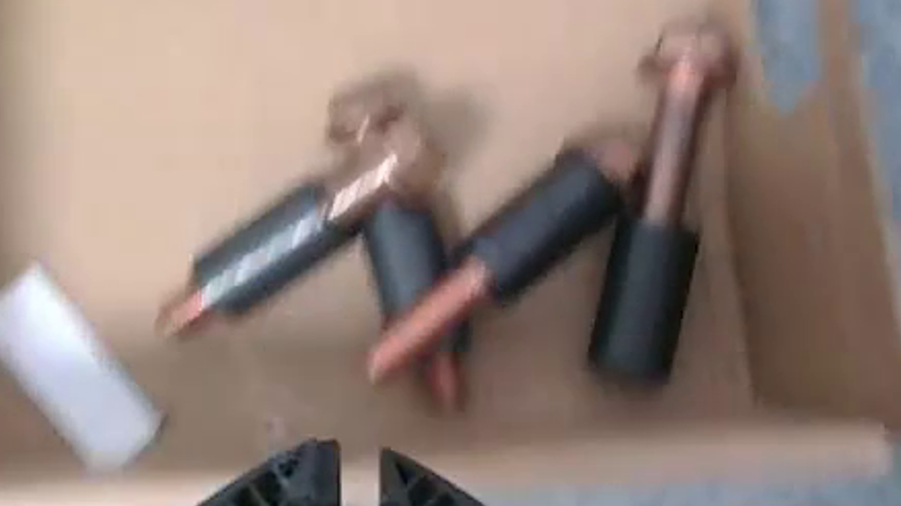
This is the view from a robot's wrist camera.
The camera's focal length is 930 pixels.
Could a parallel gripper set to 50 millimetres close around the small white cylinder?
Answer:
Yes
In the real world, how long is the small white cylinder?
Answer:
52 millimetres
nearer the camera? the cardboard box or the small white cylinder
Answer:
The cardboard box
